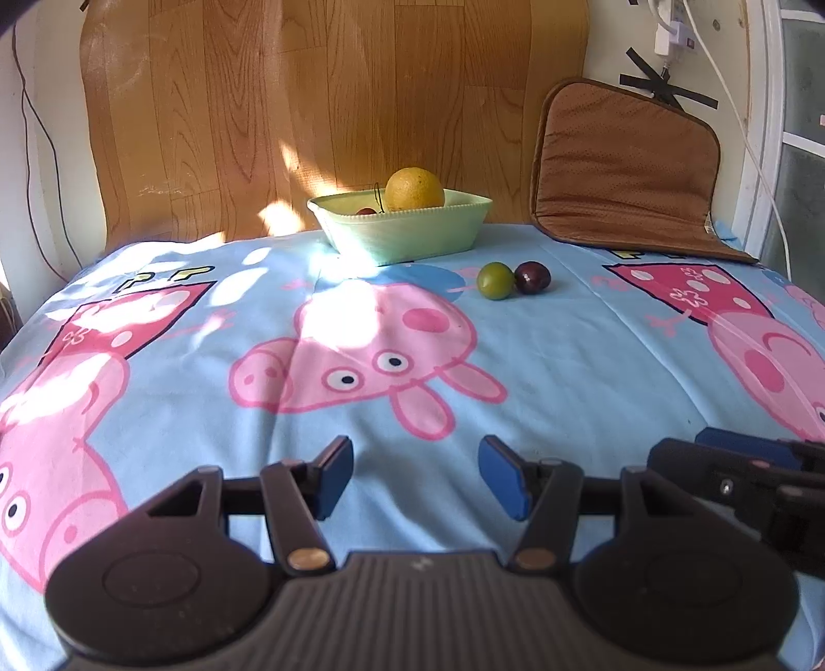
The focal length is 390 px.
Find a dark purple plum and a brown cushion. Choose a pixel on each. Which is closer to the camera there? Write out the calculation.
Dark purple plum: pixel (532, 277), depth ≈ 29.4 cm
Brown cushion: pixel (627, 165), depth ≈ 48.5 cm
Compare the depths: 29.4 < 48.5
Answer: dark purple plum
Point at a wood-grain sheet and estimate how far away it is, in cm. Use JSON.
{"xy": [330, 104], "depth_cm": 42.0}
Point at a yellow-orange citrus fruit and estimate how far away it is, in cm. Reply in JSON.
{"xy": [415, 190], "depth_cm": 37.2}
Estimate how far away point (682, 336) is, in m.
0.250
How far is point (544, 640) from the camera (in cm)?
3.9
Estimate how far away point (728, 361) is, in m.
0.222
